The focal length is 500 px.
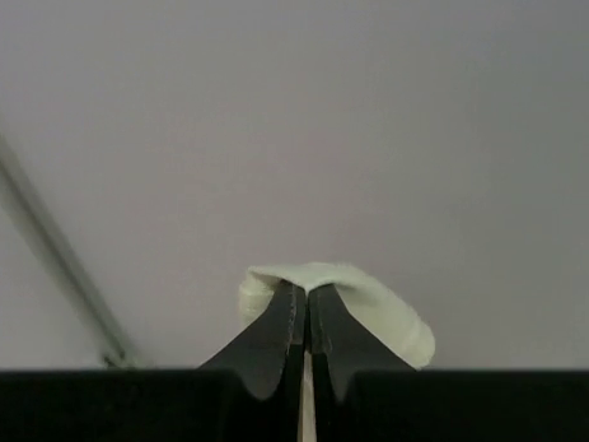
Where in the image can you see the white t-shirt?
(378, 303)

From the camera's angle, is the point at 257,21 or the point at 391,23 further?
the point at 257,21

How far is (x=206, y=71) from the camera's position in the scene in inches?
13.19

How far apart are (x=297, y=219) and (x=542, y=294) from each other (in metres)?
0.189

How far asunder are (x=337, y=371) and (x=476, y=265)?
0.310 m

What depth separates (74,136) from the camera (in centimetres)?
42.9

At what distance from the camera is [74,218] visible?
0.518m

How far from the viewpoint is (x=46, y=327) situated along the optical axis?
0.664 metres

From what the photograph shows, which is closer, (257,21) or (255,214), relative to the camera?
(257,21)

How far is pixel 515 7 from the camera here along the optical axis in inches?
9.92

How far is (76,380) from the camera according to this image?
35mm

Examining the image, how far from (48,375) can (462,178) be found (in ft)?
1.034

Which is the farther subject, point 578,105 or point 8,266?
point 8,266

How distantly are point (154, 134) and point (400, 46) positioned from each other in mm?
200

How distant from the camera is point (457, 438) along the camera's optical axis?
3.1cm

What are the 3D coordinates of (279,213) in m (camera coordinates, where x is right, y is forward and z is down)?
(-0.012, 0.390, -0.006)

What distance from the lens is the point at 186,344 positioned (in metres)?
0.590

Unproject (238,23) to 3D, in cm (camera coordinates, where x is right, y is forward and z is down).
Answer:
(-3.4, 30.8, -12.2)
